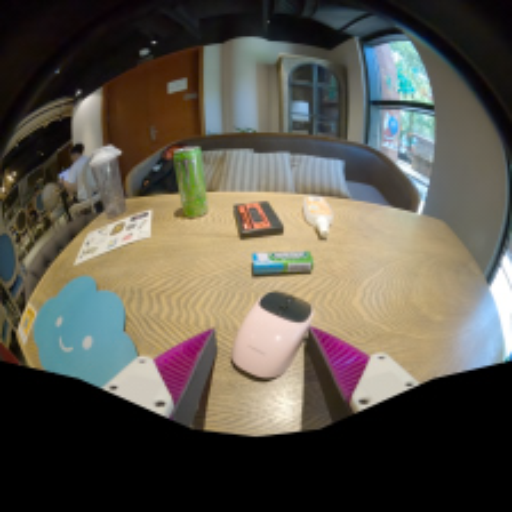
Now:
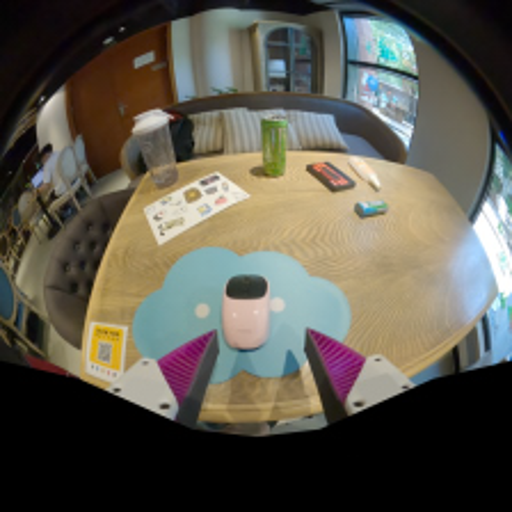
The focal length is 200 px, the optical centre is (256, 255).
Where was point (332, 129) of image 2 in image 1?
[336, 174]
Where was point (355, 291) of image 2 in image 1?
hidden
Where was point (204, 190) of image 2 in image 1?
[127, 226]
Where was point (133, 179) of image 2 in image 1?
hidden
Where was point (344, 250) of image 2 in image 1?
[184, 316]
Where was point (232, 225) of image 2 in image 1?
[115, 261]
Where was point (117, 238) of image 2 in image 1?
[64, 252]
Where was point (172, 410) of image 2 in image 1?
on the gripper
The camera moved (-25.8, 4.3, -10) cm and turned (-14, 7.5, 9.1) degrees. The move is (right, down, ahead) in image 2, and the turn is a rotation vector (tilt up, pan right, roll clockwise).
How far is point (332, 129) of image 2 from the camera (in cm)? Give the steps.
Same point in image 1: (336, 174)
Lens distortion: too large to triangulate
Estimated depth ≈ 104.6 cm
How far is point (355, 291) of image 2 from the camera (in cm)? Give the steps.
Same point in image 1: hidden, so can't triangulate
Estimated depth ≈ 27.5 cm
